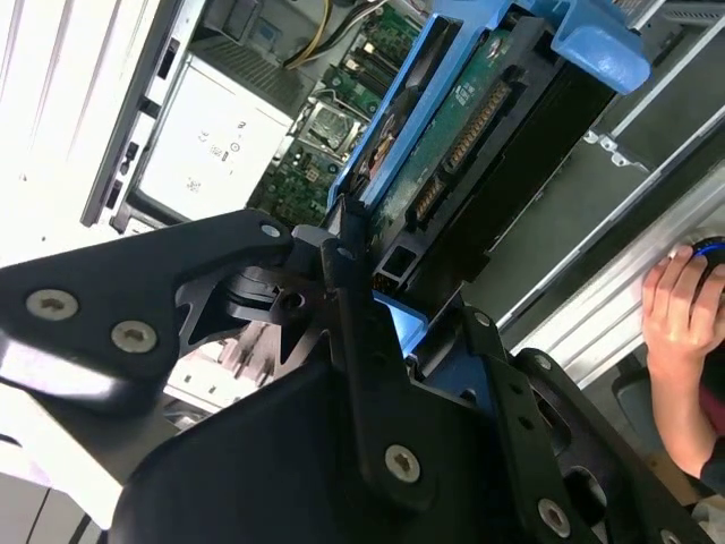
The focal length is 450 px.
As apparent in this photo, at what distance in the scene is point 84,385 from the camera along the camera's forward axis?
0.203 feet

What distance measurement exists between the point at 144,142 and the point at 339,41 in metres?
0.205

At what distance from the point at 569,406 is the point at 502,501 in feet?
0.149

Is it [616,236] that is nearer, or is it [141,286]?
[141,286]

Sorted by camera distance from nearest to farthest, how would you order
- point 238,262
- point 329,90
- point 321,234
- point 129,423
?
point 129,423
point 238,262
point 321,234
point 329,90

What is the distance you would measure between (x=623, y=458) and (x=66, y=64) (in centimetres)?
55.8

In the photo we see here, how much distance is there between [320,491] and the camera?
0.062m

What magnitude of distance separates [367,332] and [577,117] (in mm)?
70

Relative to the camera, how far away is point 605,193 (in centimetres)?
36.2

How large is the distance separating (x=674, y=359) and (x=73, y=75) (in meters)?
0.773

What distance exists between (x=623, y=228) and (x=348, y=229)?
286mm

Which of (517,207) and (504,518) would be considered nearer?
(504,518)

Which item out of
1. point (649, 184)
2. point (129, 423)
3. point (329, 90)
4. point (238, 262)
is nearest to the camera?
point (129, 423)

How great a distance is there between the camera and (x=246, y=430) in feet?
0.214

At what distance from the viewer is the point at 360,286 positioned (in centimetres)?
10.1

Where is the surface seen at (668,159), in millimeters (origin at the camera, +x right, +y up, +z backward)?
(216, 77, -311)

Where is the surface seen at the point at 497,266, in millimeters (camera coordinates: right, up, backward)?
(142, 3, -465)

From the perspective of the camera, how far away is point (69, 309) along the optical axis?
0.217 ft

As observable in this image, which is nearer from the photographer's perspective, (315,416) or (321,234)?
(315,416)

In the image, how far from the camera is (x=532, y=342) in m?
0.619

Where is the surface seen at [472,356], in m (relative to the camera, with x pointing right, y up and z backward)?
(0.027, -0.020, -0.106)

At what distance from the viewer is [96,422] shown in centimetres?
6.3

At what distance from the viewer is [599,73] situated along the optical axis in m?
0.095
